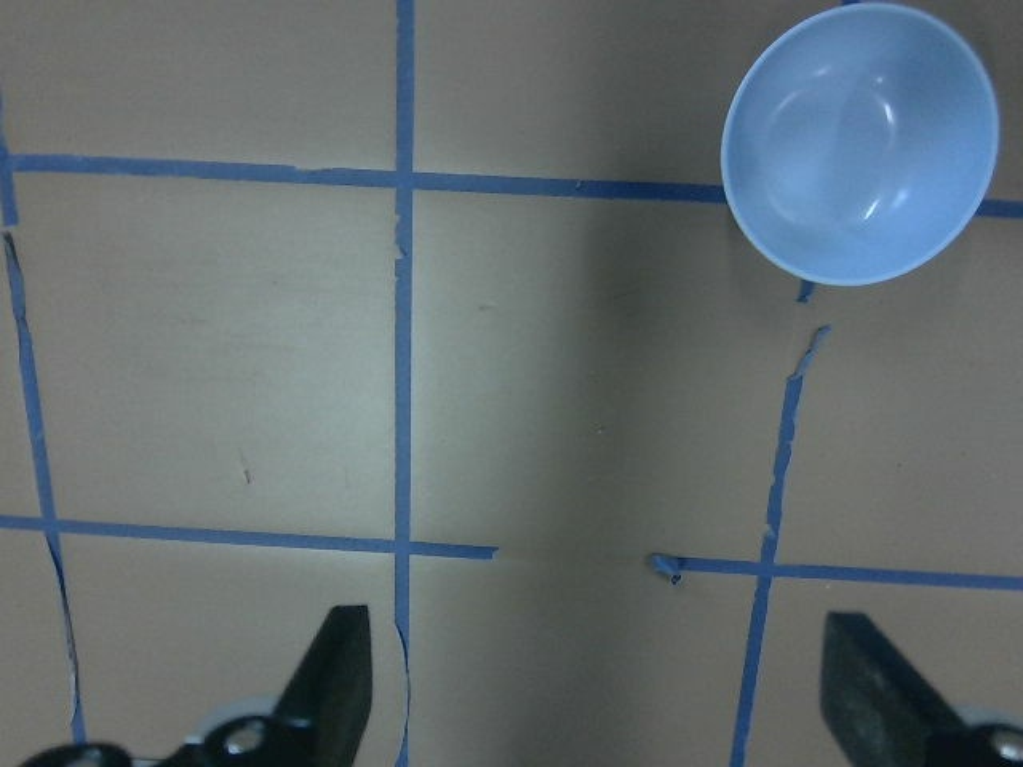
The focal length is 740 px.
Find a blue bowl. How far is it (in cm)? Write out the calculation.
Pixel: (860, 139)
Opposite edges: (766, 50), (954, 237)
Size in pixels = sqrt((954 - 766)**2 + (237 - 50)**2) = 265 px
Real size ~ 13.6 cm
Depth = focal length * real size / size in pixels = 740 * 13.6 / 265 = 38.0 cm
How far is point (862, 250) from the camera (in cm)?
40.8
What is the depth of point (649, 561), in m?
0.495
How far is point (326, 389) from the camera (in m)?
0.473
